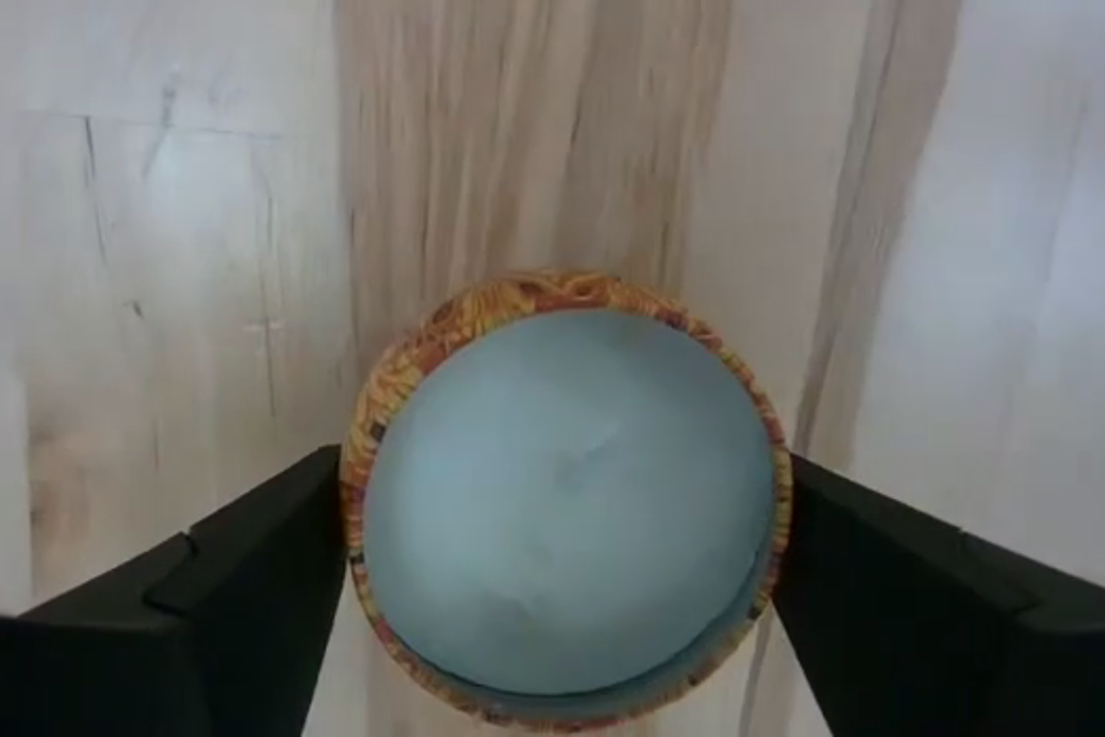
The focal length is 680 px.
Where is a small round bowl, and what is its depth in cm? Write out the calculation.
Pixel: (565, 502)
Edges: (344, 503), (790, 503)
Apparent size = 790 − 344 = 446 px
True size ≈ 5.9 cm
Depth = focal length × true size ÷ apparent size = 680 × 5.9 ÷ 446 = 9.0 cm
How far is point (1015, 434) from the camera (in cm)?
15.6
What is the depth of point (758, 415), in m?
0.091
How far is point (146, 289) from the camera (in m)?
0.122
